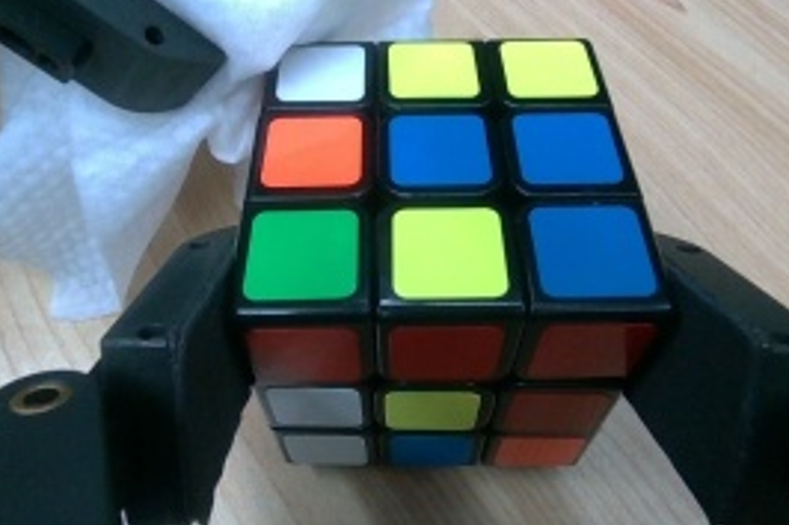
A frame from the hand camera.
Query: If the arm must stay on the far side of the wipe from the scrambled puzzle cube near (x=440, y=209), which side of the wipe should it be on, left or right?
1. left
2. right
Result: 1
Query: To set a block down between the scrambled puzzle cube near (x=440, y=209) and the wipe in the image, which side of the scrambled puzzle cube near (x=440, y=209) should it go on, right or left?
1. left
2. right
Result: 1
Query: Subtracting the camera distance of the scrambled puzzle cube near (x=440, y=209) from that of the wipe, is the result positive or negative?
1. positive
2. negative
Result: 1
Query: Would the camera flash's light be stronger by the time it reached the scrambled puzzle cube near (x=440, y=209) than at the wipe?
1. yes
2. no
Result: 1
